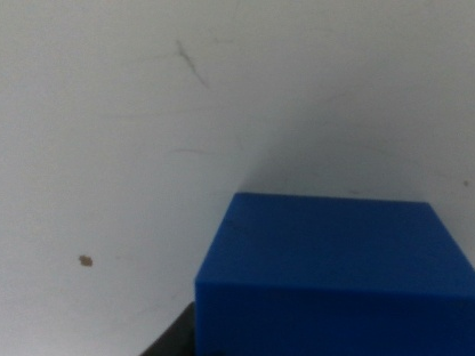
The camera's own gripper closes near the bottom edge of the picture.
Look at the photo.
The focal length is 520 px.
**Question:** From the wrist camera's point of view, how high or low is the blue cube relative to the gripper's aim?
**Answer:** up by 2.3 cm

